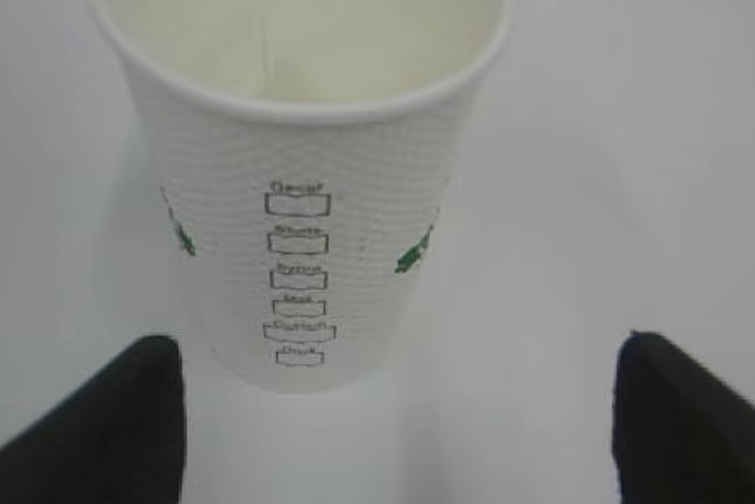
For the TCP to aim directly at the cup, the required in-plane correction is 1.6 centimetres to the left and 3.3 centimetres up.
Along where the gripper points, the separation between its tips and the cup is 2.7 centimetres.
